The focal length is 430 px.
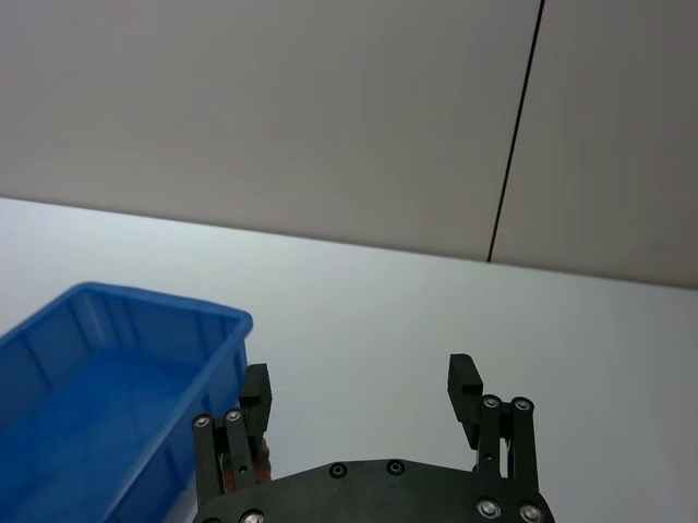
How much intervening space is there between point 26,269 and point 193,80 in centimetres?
31.9

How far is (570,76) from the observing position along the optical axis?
1.432 ft

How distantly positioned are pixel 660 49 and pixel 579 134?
9.7 centimetres

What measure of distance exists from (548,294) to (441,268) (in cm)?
12.7

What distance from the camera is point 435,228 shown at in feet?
1.852

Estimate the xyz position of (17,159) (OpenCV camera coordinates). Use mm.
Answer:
(-528, -164, 682)

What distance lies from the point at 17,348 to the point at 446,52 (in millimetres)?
483

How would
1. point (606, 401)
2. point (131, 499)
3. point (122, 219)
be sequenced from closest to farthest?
1. point (131, 499)
2. point (606, 401)
3. point (122, 219)

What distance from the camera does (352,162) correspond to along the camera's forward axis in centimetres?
54.7

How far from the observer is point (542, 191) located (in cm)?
50.3

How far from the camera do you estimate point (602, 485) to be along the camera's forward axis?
314 millimetres

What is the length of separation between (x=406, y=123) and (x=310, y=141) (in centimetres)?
12.4

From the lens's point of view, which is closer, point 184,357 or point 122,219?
point 184,357

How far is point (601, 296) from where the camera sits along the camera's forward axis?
49.5cm

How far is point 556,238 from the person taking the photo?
0.529 meters

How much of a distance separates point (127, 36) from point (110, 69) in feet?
0.177

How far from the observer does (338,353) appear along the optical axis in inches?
16.69

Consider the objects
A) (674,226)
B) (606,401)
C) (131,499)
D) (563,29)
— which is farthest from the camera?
(674,226)

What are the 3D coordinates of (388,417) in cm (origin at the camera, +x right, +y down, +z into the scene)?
(3.5, 13.2, 36.3)

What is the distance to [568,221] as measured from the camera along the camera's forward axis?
51.4 centimetres

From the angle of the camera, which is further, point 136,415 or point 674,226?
point 674,226

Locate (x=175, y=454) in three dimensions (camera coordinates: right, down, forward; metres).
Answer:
(-0.115, 0.129, 0.284)

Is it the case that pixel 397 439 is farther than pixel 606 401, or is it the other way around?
pixel 606 401
